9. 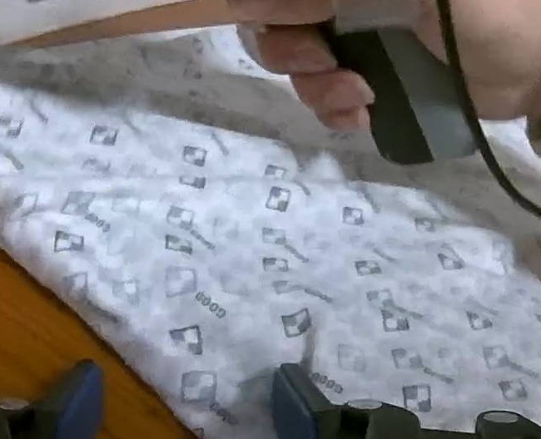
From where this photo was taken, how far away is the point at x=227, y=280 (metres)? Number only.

0.192

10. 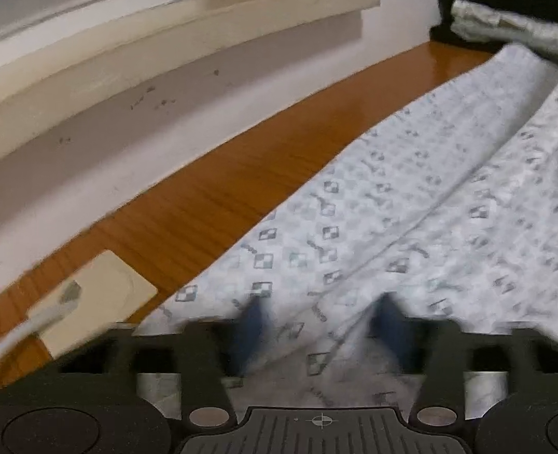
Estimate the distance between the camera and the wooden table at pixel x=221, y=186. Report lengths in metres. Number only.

0.260

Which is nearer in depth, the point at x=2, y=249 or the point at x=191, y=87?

point at x=2, y=249

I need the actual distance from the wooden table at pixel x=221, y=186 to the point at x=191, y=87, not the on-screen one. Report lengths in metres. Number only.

0.077

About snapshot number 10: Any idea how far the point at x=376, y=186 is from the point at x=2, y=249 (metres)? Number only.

0.230

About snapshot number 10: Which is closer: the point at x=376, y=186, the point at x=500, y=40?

point at x=376, y=186

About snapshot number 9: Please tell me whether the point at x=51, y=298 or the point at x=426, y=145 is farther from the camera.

point at x=426, y=145

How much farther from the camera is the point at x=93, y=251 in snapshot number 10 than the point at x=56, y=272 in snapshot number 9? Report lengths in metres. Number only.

0.038

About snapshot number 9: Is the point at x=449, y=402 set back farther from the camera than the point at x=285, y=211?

No

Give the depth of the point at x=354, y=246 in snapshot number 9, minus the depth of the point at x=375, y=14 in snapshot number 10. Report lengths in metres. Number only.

-0.186

